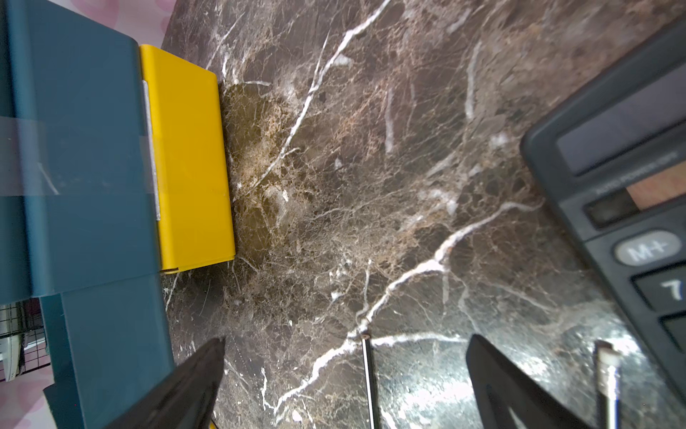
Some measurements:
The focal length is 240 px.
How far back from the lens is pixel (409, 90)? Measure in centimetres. Approximately 16.5 cm.
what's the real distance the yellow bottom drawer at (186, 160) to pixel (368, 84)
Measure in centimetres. 19.0 cm
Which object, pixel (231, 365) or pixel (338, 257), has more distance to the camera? Pixel (231, 365) is the more distant one.
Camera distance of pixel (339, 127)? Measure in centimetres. 19.8 cm from the camera.
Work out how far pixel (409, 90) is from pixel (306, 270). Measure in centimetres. Estimated: 16.3 cm.
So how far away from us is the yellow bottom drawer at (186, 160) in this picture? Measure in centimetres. About 24.1 cm from the camera.
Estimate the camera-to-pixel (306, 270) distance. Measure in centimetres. The camera is 22.7 cm from pixel (306, 270).
